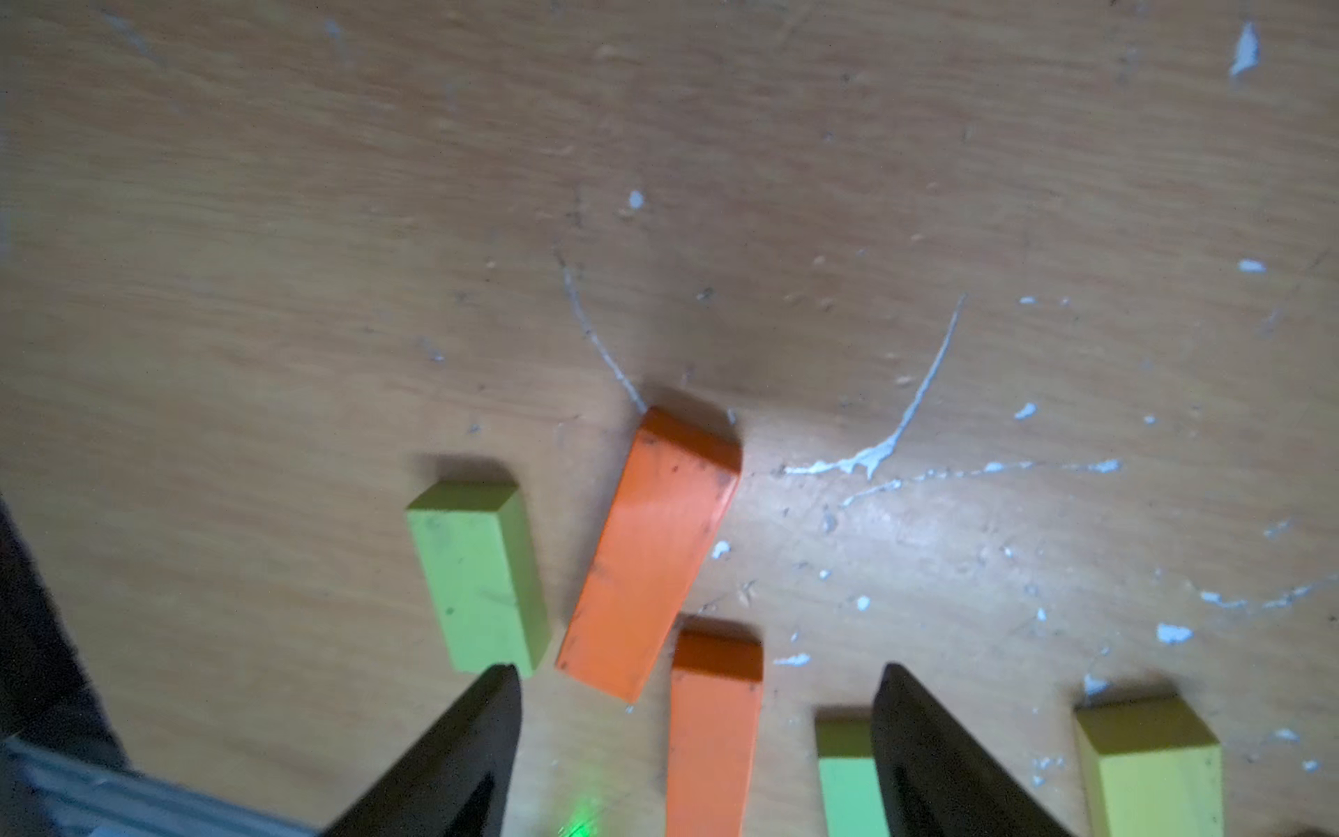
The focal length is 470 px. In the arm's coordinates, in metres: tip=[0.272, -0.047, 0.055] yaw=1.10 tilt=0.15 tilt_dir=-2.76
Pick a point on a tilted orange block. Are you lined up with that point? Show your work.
Tilted orange block: at (653, 552)
Going straight down, the gripper lands at: (699, 568)
Gap right in the picture: about -0.013 m
Gap up in the picture: about 0.003 m
Picture right, in the arm's axes = (cos(yaw), sin(yaw)) = (cos(1.10), sin(1.10)) = (0.454, 0.891)
Picture up, in the arm's axes = (-sin(yaw), cos(yaw)) = (-0.891, 0.454)
Move = gap right * picture right + gap up * picture up = -0.013 * (0.454, 0.891) + 0.003 * (-0.891, 0.454) = (-0.009, -0.010) m
New position = tip + move = (0.272, -0.047) + (-0.009, -0.010) = (0.263, -0.057) m
Distance to move = sqrt((-0.009)^2 + (-0.010)^2) = 0.013 m
Lined up (within 0.02 m)? 0.013 < 0.02, so yes
